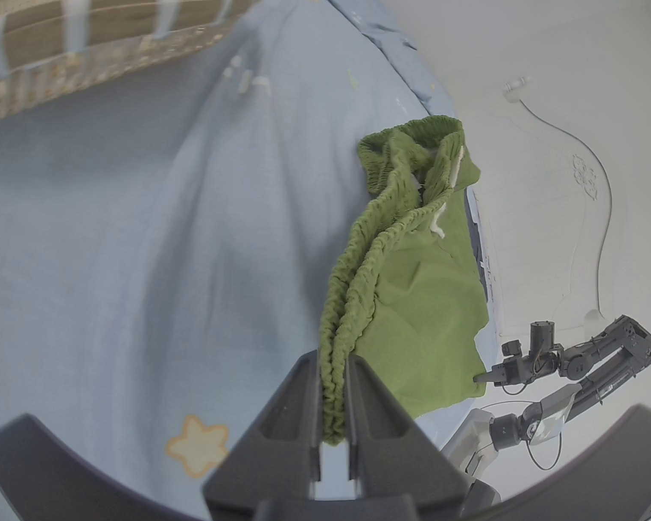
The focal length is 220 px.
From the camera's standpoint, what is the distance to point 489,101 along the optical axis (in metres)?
0.901

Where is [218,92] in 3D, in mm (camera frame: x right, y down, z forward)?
(-75, -113, 118)

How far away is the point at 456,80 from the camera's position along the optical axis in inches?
43.46

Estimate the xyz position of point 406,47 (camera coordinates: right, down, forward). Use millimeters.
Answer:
(256, -673, 487)

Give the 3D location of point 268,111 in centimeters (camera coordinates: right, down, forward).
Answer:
(-4.5, -11.4, 14.6)

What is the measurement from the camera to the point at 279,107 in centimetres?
15.7

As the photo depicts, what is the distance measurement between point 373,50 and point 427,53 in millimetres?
1327

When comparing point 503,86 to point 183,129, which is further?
point 503,86

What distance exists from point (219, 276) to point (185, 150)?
7.4 cm

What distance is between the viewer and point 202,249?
10.9 centimetres

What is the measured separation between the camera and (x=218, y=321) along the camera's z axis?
4.31 inches

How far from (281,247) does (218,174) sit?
60mm

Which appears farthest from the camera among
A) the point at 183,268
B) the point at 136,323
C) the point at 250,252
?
the point at 250,252

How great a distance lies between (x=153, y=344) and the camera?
3.33 inches

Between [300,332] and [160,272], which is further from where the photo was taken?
[300,332]

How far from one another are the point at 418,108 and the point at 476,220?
0.530 metres

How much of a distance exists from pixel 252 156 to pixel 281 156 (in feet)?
0.086

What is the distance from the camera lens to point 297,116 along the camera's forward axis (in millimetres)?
173

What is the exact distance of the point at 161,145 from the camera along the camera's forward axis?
0.310ft

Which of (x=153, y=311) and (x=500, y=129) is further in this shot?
(x=500, y=129)

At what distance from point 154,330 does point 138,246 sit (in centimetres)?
4.0

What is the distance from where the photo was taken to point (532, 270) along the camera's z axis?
2.301ft

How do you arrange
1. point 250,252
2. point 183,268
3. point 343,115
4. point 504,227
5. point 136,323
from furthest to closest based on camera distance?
point 504,227, point 343,115, point 250,252, point 183,268, point 136,323
